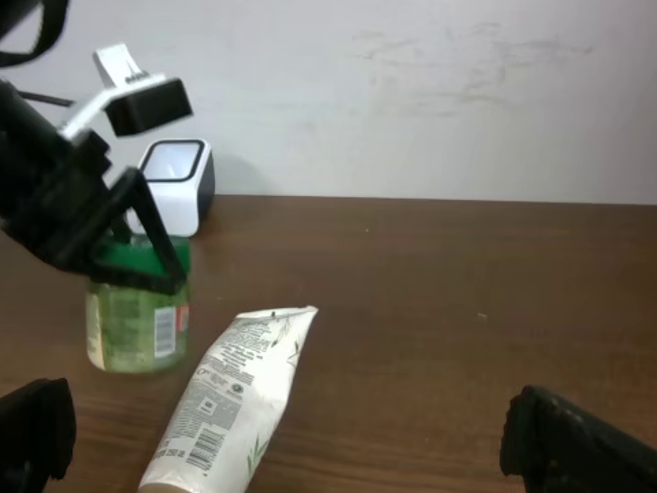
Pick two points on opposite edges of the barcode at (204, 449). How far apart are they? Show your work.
Actual span ~ 2.0 cm
Edge pixels: (197, 465), (213, 432)
Span in the image = sqrt((213 - 197)**2 + (465 - 432)**2) = 37 px
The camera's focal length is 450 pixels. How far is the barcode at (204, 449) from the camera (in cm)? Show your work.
Distance = focal length * actual span / span in the image = 450 * 2.0 / 37 = 24.3 cm
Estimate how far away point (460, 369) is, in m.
0.333
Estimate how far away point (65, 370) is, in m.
0.354
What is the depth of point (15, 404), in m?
0.079
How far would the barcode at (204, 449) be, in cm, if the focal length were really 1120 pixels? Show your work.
Distance = focal length * actual span / span in the image = 1120 * 2.0 / 37 = 60.5 cm
